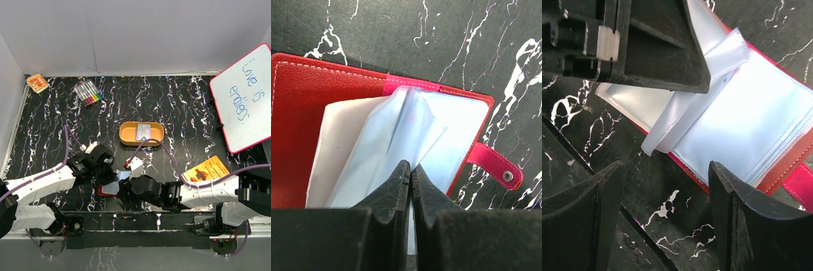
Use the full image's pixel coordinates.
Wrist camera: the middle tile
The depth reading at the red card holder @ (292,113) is 13 centimetres.
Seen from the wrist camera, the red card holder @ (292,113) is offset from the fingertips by 6 centimetres left.
